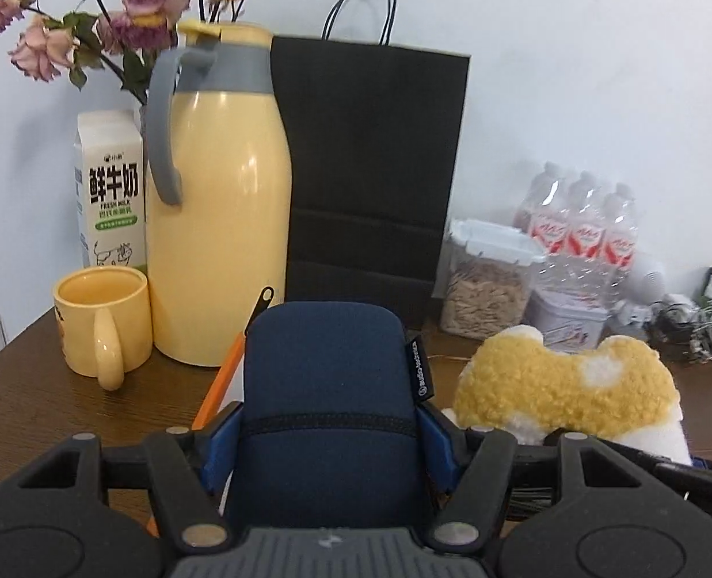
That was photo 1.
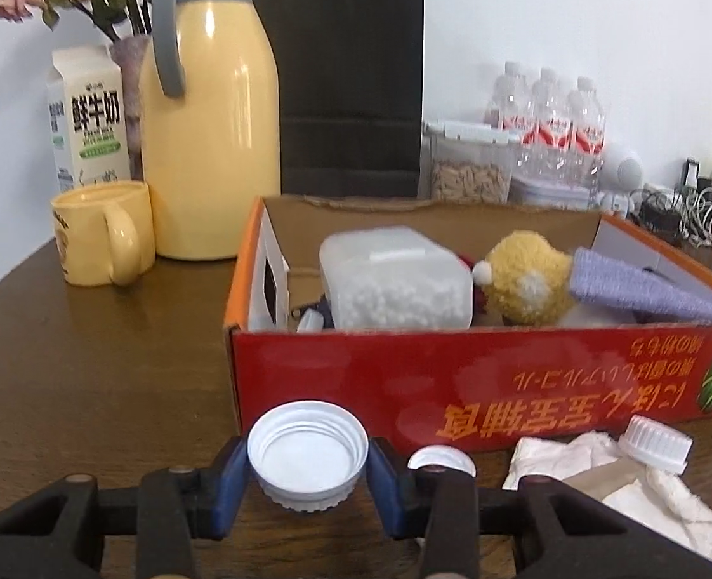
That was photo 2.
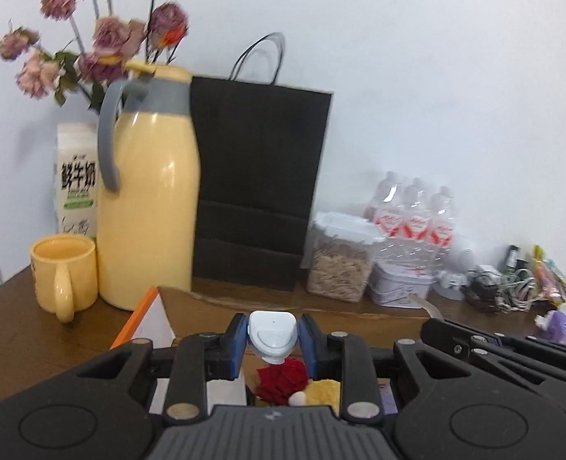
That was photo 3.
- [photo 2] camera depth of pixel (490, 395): 196 millimetres.
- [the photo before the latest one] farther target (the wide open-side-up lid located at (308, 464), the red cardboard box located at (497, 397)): The red cardboard box.
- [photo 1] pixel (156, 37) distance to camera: 333 millimetres.
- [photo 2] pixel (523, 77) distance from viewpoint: 614 millimetres.
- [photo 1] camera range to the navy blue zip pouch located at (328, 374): 135 millimetres.
